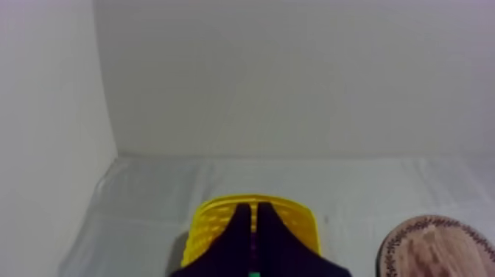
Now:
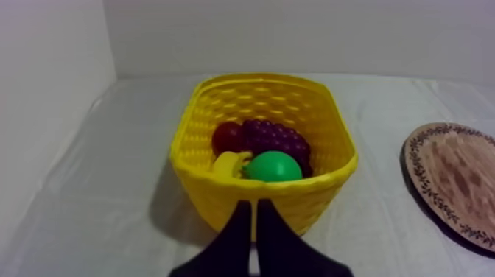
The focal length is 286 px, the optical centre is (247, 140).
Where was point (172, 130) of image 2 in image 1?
[174, 229]
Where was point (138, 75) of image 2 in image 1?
[138, 153]
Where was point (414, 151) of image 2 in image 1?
[390, 253]
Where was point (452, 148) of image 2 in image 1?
[428, 244]
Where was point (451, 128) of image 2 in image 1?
[431, 221]
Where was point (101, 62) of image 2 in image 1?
[102, 142]
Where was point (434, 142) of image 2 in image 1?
[411, 240]
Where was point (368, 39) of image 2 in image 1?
[360, 124]
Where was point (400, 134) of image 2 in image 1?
[380, 233]
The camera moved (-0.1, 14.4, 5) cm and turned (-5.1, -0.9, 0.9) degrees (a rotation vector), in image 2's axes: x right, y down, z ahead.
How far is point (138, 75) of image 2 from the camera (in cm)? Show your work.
Match in image 1: (138, 153)
Lens distortion: too large to triangulate
Depth: about 69.7 cm
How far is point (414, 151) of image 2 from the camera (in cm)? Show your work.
Match in image 1: (390, 253)
Lens distortion: too large to triangulate
Depth: about 40.5 cm
